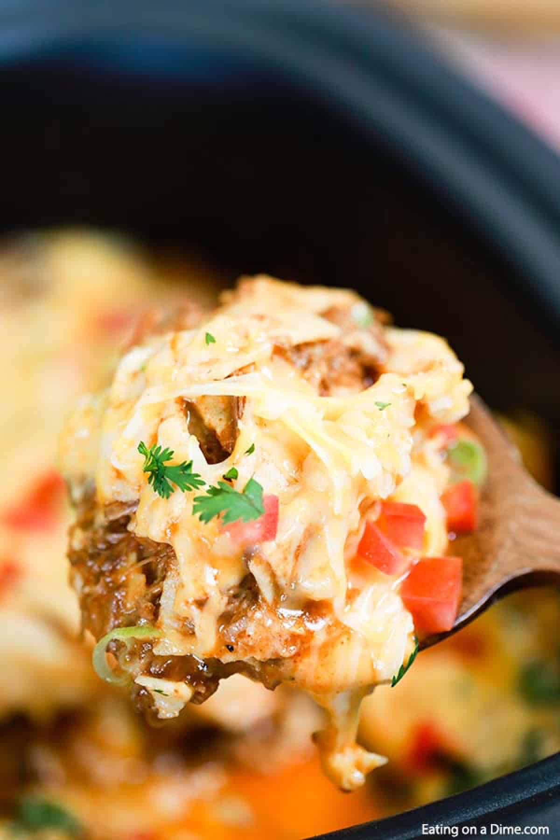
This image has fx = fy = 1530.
Input: the depth at the diced red tomato at column 433, row 593? A rough figure will do.
Output: 27 cm
Input: Next: overall length of the chopped parsley flake at column 230, row 503. A rough figure will do.
Output: 1 cm
Input: What's the range from the camera to the sliced green onion at column 120, row 638? A rough figure will do.
Output: 26 cm
Input: What's the minimum gripper opening that fits around the sliced green onion at column 120, row 638? A rough figure will do.
Output: 1 cm
Input: From this photo, how wide is the diced red tomato at column 433, row 593? A rough figure will do.
Output: 1 cm
Input: How much distance separates the camera from the chopped parsley flake at column 230, row 503? A rough figure will do.
Output: 25 cm
